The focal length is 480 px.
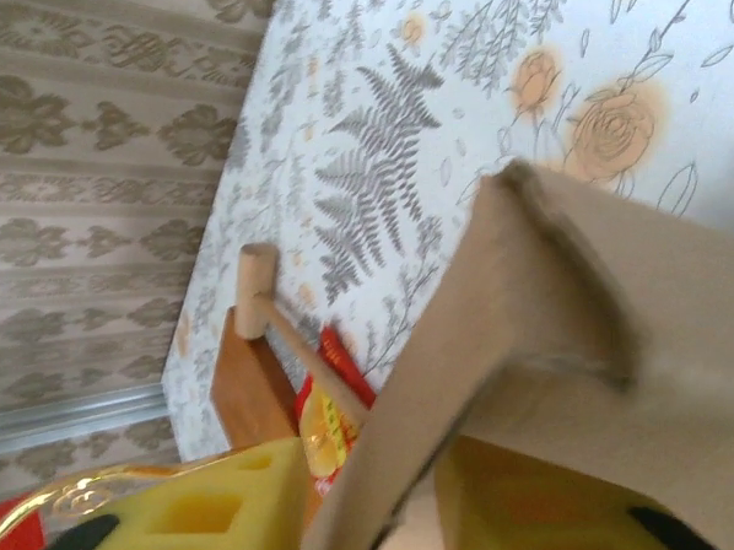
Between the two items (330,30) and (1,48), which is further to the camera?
(1,48)

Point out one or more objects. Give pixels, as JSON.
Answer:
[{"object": "upright cardboard wall", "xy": [559, 303]}]

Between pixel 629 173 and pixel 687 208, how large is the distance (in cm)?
2.2

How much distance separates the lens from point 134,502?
67 mm

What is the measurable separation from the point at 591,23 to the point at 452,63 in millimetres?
66

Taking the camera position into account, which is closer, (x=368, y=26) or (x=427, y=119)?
(x=427, y=119)

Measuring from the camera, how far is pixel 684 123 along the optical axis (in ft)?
0.48

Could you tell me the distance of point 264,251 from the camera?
362mm

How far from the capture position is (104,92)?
0.36 meters

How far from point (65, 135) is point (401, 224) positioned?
0.30 m

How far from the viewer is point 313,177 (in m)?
0.32

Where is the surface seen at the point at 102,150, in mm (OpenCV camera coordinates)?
(-224, -105, 402)

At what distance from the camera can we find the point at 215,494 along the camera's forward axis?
0.07 m

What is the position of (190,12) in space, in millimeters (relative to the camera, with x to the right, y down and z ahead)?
(-127, -190, 344)

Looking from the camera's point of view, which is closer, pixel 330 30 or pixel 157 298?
pixel 330 30

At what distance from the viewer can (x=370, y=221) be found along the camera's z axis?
27.5 centimetres

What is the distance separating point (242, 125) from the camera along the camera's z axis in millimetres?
410

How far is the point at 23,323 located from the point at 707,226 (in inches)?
24.56
